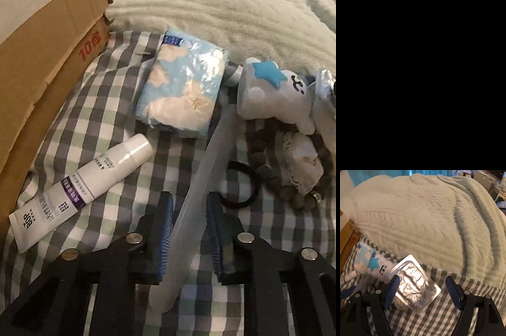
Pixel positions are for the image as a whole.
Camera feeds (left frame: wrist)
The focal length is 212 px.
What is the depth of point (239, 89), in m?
0.15
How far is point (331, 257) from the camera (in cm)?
12.4
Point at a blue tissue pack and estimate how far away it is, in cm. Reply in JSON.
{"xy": [185, 91], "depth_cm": 14.2}
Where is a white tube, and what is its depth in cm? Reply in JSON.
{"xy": [85, 188], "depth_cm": 11.6}
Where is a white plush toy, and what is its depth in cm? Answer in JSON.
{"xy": [274, 95], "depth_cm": 13.4}
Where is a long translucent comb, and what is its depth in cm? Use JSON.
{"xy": [195, 201], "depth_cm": 12.5}
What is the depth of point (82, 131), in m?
0.13
